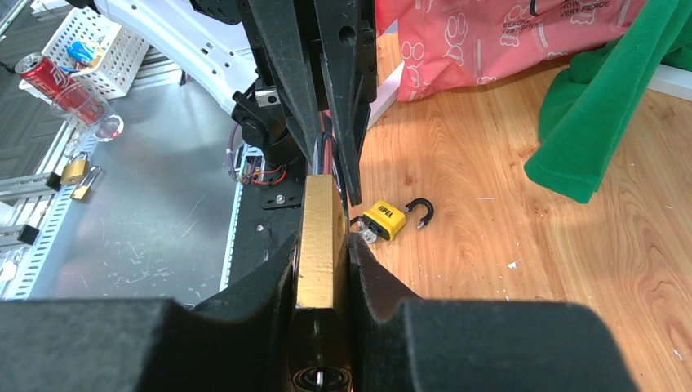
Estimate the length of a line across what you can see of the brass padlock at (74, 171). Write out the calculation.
Real span ~ 7.7 cm
Edges: (66, 185), (86, 152)
Span in pixels = sqrt((86 - 66)**2 + (185 - 152)**2) = 39 px
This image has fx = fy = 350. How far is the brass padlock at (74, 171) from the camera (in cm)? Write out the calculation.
Depth = focal length * real span / span in pixels = 350 * 7.7 / 39 = 69.1 cm
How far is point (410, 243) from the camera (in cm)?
45.1
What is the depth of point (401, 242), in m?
0.454
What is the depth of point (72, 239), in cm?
58.5
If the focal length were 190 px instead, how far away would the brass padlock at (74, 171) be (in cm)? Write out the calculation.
Depth = focal length * real span / span in pixels = 190 * 7.7 / 39 = 37.5 cm
